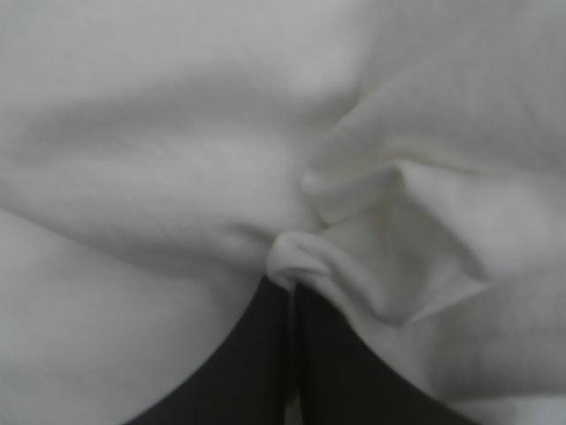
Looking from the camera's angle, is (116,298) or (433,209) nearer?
(433,209)

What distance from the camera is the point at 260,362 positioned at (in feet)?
0.25

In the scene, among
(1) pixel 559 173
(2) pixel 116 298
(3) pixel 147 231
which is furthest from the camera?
(2) pixel 116 298

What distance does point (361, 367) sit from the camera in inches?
2.95

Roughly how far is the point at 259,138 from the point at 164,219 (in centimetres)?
3.3

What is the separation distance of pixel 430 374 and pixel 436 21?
8.9 centimetres

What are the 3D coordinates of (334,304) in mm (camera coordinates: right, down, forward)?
(13, 28, 111)

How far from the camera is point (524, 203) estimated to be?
0.323 ft

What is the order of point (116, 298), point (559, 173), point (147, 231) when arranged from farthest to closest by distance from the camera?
point (116, 298) > point (147, 231) > point (559, 173)

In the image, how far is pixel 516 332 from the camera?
0.11 m

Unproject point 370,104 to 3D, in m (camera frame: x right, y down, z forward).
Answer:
(0.021, -0.020, 0.101)

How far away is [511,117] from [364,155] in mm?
32

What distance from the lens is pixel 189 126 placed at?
0.11m

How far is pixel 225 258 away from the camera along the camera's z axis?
0.403ft

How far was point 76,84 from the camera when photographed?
11.0 centimetres

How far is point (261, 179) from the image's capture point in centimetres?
11.6

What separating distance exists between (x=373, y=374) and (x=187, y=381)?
0.100 ft

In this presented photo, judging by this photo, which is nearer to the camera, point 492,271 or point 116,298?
point 492,271

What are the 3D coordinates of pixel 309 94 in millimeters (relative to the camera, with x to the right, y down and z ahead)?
(7, -24, 107)

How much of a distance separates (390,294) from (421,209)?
23mm

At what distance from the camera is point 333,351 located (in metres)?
0.08

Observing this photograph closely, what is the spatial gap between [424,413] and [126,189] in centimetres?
8.8
